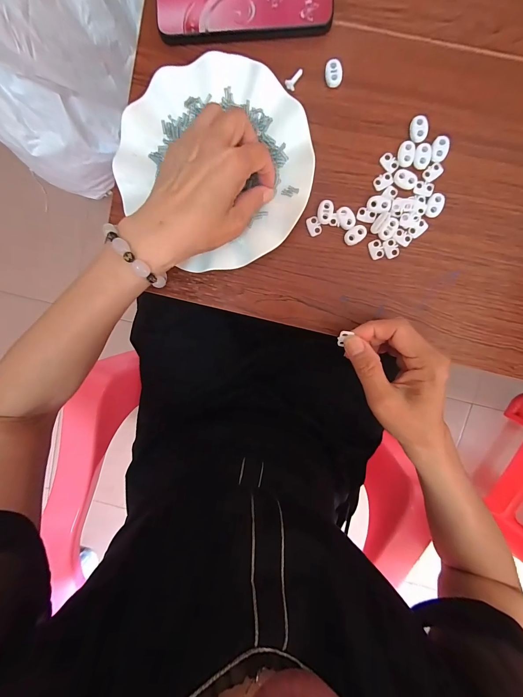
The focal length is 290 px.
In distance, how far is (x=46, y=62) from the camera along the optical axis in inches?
16.76

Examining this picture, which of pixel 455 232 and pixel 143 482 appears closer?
pixel 455 232

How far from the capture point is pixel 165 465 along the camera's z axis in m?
0.451

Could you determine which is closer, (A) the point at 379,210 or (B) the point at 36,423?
(B) the point at 36,423

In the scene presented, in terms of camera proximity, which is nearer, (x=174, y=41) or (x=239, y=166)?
(x=239, y=166)

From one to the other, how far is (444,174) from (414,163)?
3.3cm

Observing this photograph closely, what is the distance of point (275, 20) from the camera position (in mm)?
271

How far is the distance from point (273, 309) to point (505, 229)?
24.2cm

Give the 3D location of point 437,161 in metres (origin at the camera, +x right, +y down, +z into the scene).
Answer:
(0.171, -0.182, 0.281)

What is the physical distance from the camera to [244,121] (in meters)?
0.239

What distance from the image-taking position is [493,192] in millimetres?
284

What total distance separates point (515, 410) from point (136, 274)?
100.9cm

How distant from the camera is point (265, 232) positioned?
0.285 meters

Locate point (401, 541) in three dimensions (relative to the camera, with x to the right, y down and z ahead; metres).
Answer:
(0.189, 0.261, 0.390)

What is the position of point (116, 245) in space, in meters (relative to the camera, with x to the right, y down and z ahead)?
(-0.109, -0.077, 0.217)

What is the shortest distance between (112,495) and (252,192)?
0.551 m

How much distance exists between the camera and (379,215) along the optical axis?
11.31 inches

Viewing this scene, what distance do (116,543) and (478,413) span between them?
914 millimetres

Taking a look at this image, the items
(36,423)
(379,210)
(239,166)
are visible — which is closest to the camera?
(239,166)

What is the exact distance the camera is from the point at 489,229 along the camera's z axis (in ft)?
0.941

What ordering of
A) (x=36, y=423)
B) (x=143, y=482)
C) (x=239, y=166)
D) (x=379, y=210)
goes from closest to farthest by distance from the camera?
(x=239, y=166), (x=36, y=423), (x=379, y=210), (x=143, y=482)

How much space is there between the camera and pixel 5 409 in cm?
24.1

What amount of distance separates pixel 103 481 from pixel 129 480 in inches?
4.31
